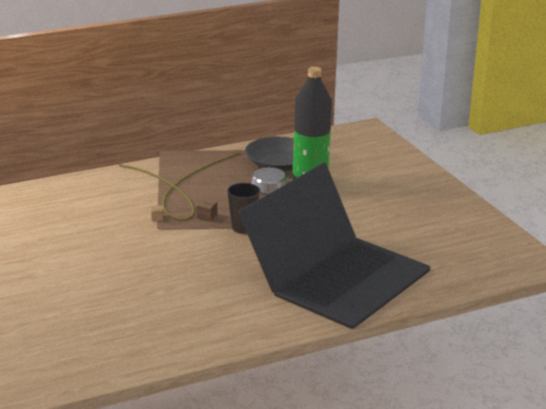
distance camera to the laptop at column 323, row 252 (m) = 2.7
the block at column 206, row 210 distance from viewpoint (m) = 2.8
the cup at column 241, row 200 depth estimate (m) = 2.8
